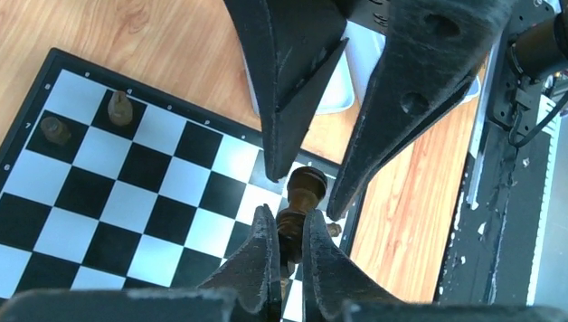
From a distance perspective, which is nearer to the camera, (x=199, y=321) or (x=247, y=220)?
(x=199, y=321)

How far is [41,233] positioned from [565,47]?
0.524 m

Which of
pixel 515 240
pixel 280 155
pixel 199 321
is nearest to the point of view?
pixel 199 321

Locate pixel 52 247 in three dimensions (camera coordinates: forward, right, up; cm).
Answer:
(27.3, -16.0, -6.0)

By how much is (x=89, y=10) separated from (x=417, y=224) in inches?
14.03

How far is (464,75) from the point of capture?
89 millimetres

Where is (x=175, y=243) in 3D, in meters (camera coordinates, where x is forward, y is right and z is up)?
(0.299, -0.083, -0.063)

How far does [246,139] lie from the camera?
33.2 cm

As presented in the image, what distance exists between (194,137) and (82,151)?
0.081m

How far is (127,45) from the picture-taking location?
1.079 ft

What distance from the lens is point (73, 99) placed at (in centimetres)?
29.3

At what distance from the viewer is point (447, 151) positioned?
0.424 meters

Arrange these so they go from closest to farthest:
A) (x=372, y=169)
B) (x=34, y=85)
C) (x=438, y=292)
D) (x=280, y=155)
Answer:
1. (x=372, y=169)
2. (x=280, y=155)
3. (x=34, y=85)
4. (x=438, y=292)

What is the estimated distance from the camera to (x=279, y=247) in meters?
0.101

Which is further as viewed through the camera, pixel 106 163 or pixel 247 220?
pixel 247 220

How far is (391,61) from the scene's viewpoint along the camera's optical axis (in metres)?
0.098

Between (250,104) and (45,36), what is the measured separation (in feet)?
0.550

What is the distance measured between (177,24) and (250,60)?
24.3cm

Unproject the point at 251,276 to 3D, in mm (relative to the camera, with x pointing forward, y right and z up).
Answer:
(82, -7, -24)

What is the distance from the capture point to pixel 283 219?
0.422 feet

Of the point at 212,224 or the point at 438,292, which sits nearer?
the point at 212,224

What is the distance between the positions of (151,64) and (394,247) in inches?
11.05

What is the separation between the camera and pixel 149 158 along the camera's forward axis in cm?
30.4
